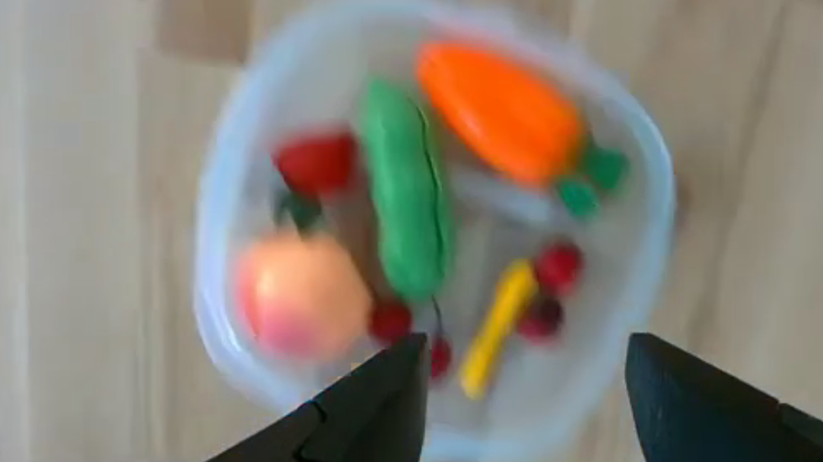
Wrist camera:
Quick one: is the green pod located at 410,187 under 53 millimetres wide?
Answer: yes
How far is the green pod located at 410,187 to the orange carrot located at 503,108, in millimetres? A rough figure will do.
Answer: 45 millimetres
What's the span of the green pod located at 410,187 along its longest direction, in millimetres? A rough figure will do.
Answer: 89 millimetres
